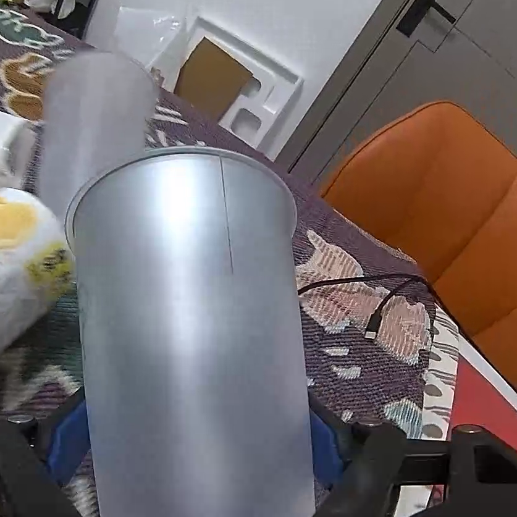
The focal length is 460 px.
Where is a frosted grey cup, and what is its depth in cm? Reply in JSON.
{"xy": [191, 325], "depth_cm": 10.7}
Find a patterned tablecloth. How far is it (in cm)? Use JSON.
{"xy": [358, 356], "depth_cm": 31.7}
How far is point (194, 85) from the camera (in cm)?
156.2
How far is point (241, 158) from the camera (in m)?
0.130
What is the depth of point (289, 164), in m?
1.641
